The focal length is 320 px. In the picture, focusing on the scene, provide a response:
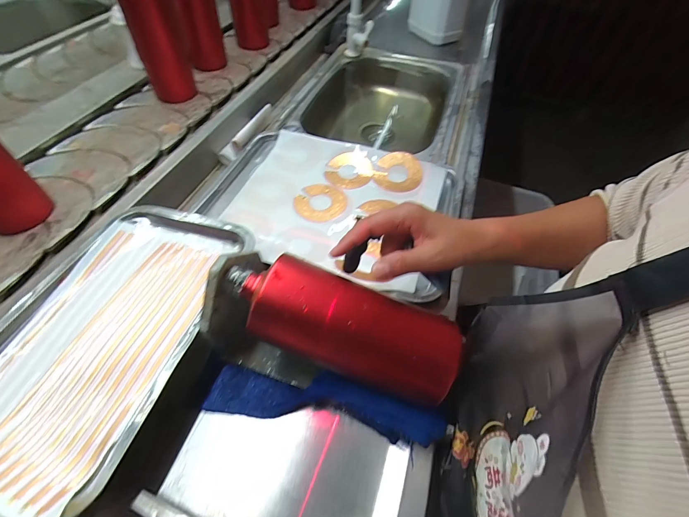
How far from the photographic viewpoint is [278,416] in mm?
327

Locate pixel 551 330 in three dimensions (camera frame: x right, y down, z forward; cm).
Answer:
(15.0, 5.2, 23.2)

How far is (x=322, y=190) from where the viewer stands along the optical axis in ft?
1.756

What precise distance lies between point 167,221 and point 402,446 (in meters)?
0.384

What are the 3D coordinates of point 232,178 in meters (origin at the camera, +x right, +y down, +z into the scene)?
(-0.185, -0.133, 0.533)

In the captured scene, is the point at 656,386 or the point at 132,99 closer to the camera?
the point at 656,386

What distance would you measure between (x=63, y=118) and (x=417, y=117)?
750 millimetres

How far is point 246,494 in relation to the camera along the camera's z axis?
0.296 meters

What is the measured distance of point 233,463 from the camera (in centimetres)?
31.0

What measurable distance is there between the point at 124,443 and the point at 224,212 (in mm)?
316

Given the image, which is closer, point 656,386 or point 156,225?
point 656,386

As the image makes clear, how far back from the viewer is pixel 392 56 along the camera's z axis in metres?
0.860

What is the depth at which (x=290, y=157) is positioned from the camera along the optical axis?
58.2cm

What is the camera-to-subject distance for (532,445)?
218mm

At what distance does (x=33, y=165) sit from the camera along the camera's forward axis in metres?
0.518

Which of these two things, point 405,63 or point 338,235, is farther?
point 405,63

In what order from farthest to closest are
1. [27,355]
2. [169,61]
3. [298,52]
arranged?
[298,52], [169,61], [27,355]

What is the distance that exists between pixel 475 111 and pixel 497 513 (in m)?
0.699

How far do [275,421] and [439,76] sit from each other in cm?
87.3

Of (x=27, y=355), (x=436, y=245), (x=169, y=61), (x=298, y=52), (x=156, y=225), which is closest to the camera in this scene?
(x=436, y=245)

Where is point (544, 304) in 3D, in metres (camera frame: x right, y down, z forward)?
(0.149, 0.034, 0.240)

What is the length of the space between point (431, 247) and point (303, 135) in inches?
16.25

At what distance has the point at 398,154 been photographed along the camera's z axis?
1.834ft
